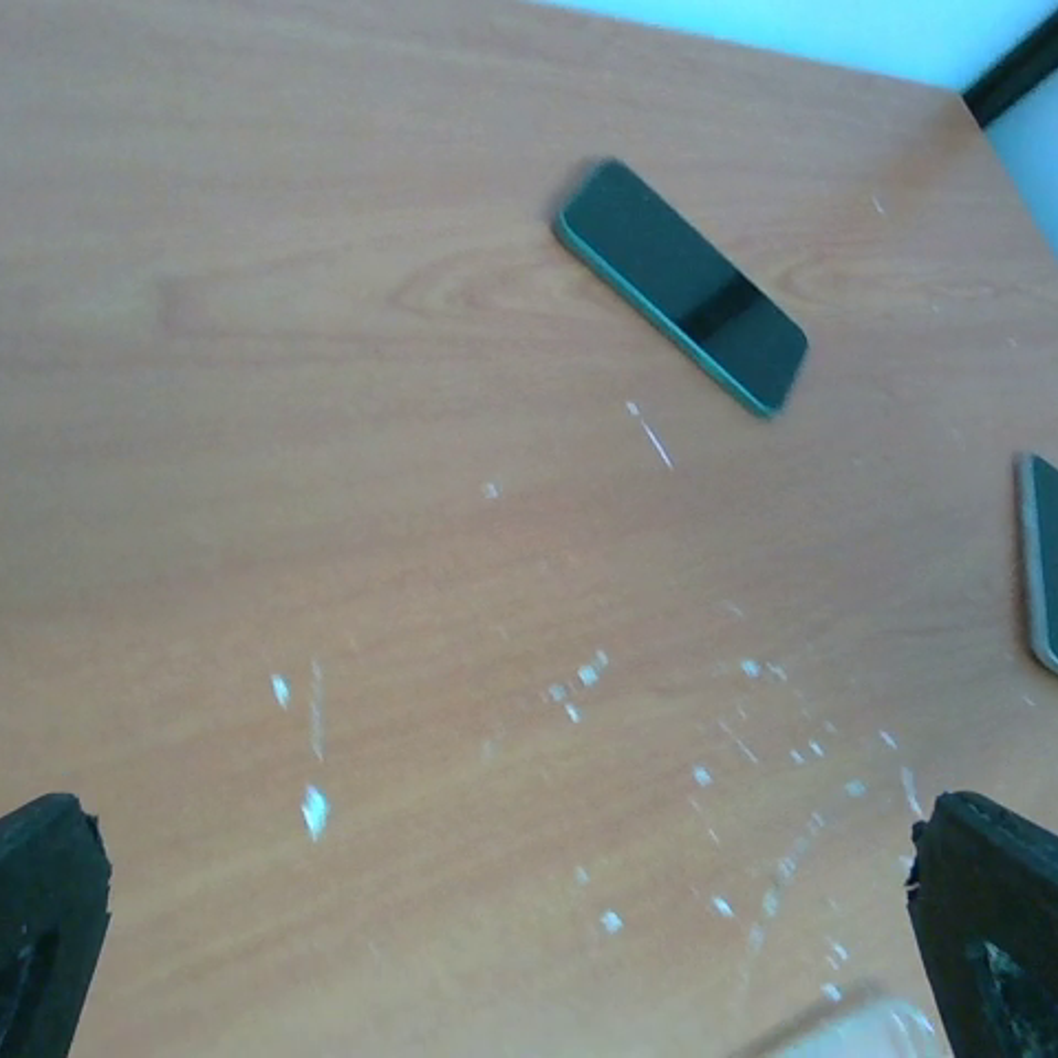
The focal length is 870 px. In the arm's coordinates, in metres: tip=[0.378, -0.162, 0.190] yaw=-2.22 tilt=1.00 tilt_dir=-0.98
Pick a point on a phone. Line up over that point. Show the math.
Phone: at (618, 225)
Spot straight below the gripper: (216, 931)
Gap right in the picture: about 0.143 m
Gap up in the picture: about 0.319 m
Picture right, in the arm's axes = (cos(yaw), sin(yaw)) = (cos(-2.22), sin(-2.22)) = (-0.605, -0.797)
Picture up, in the arm's axes = (-sin(yaw), cos(yaw)) = (0.797, -0.605)
Move = gap right * picture right + gap up * picture up = 0.143 * (-0.605, -0.797) + 0.319 * (0.797, -0.605) = (0.168, -0.307) m
Target = tip + move = (0.378, -0.162) + (0.168, -0.307) = (0.546, -0.469) m
Length of the move = sqrt(0.168^2 + (-0.307)^2) = 0.350 m
Lined up already (within 0.02 m)? 0.350 >= 0.02, so no
